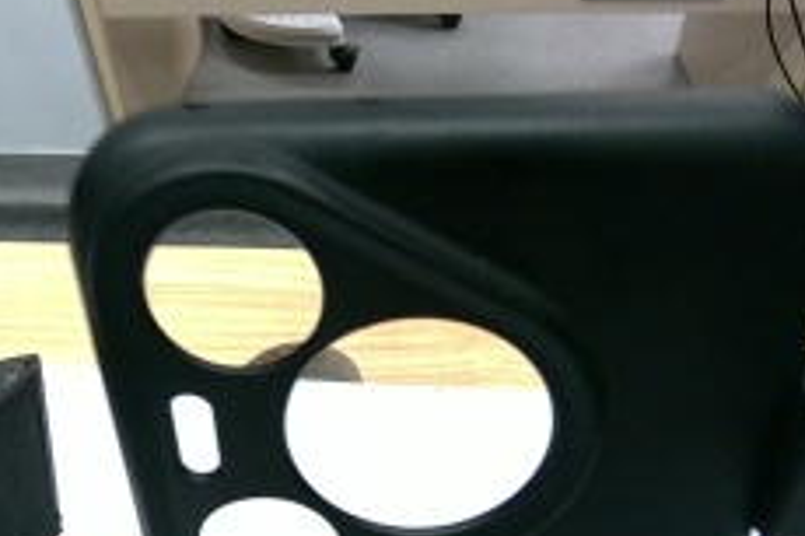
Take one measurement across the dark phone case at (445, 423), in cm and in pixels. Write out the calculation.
Actual span ≈ 6.5 cm
Endpoints: (118, 426), (783, 421)
Span in the image = √((783 - 118)² + (426 - 421)²) = 665 px
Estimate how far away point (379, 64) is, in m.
1.780
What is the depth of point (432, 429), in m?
0.252
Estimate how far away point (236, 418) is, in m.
0.074
